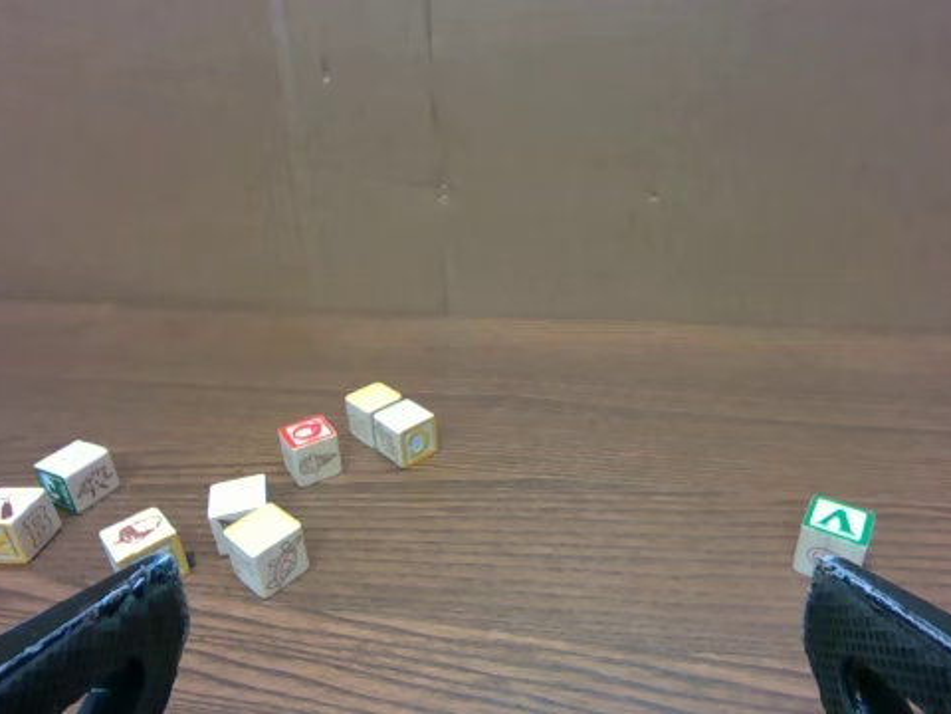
(1) Starting your eye at the red-faced cube located at (x=310, y=437) in the image and moving it to the red-line drawing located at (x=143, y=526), does your gaze move right or left?
Solution: left
(2) Using pixel coordinates with the origin at the top-left corner, does the red-faced cube located at (x=310, y=437) have a larger x value than the red-line drawing?
Solution: yes
